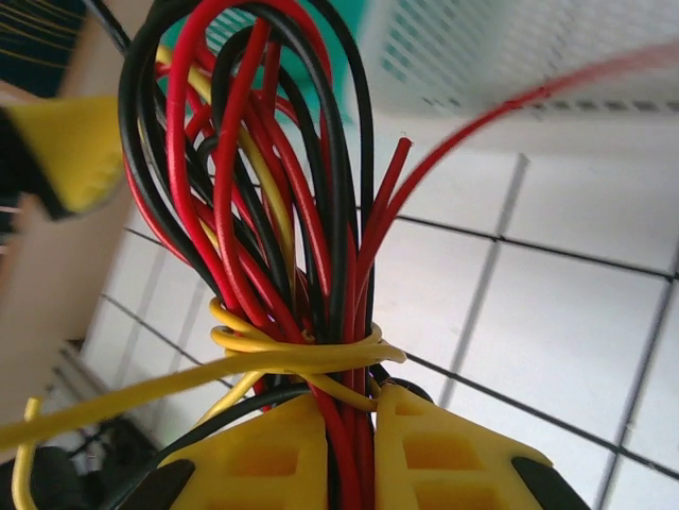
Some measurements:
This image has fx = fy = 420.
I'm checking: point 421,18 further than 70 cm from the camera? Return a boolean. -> false
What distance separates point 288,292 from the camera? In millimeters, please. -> 85 mm
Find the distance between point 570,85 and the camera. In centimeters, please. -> 27.9 cm
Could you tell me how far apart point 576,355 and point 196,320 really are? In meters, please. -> 0.369 m
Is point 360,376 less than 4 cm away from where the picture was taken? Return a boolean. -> false
